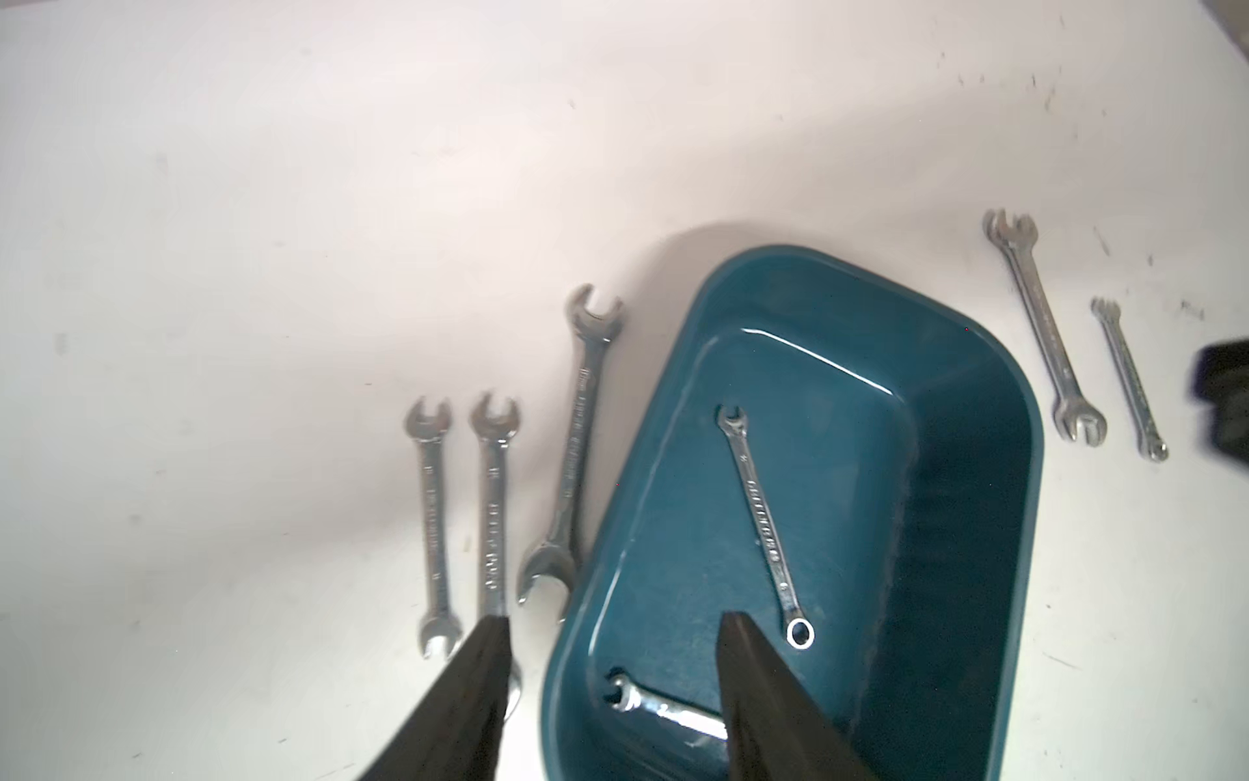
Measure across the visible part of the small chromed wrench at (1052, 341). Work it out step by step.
True span ≈ 15.6 cm
Edges: (1003, 209), (1091, 445)
Apparent span = sqrt((1091 - 1003)^2 + (445 - 209)^2) = 252 px
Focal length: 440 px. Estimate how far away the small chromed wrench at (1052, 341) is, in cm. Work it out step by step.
Distance = focal length * true span / apparent span = 440 * 15.6 / 252 = 27.2 cm
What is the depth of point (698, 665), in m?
0.22
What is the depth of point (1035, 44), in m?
0.35
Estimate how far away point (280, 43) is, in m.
0.31
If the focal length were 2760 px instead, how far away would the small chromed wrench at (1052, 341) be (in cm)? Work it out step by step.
Distance = focal length * true span / apparent span = 2760 * 15.6 / 252 = 170.9 cm
